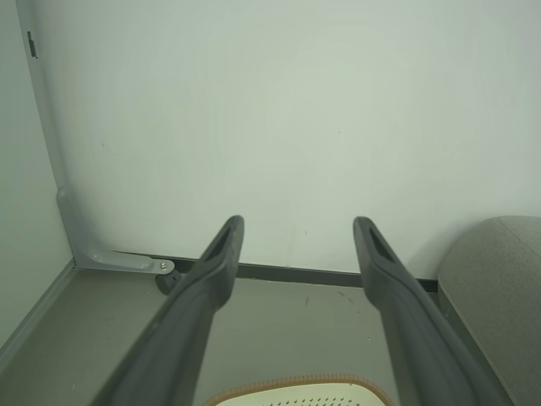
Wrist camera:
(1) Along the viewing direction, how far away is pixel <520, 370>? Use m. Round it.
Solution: 0.42
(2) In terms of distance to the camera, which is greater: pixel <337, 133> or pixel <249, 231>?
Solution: pixel <249, 231>
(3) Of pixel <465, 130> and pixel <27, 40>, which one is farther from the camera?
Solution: pixel <465, 130>
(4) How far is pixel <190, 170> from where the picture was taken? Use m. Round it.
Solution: 0.60
